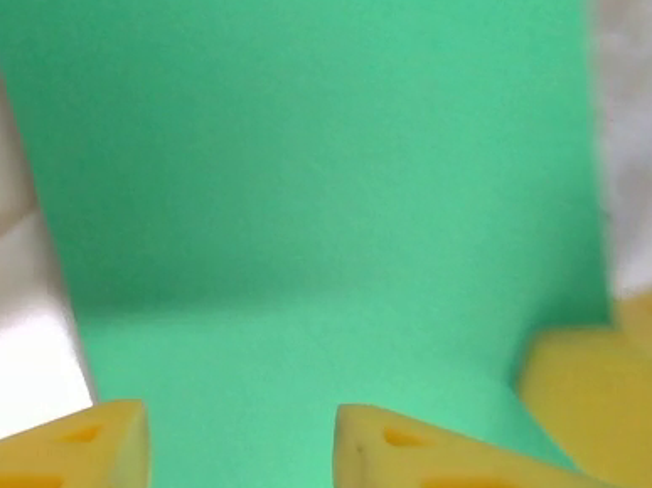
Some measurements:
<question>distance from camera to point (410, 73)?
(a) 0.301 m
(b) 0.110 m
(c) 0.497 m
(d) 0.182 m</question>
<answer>b</answer>
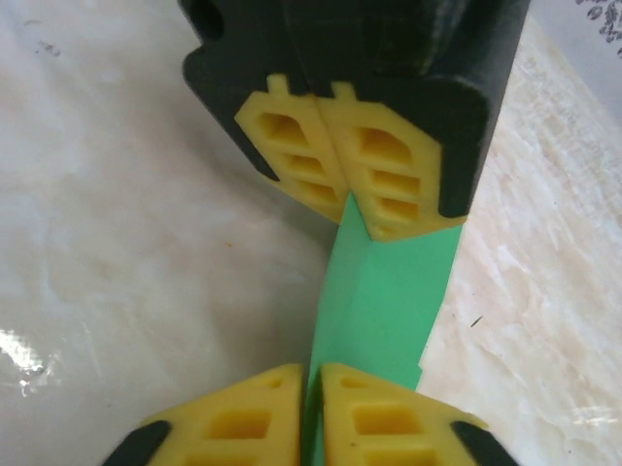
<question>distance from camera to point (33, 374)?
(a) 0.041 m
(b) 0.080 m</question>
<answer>b</answer>
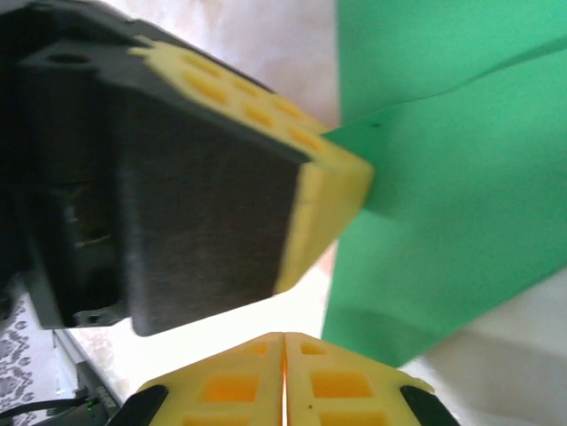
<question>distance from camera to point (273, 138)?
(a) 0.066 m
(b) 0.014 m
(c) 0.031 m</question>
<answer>a</answer>
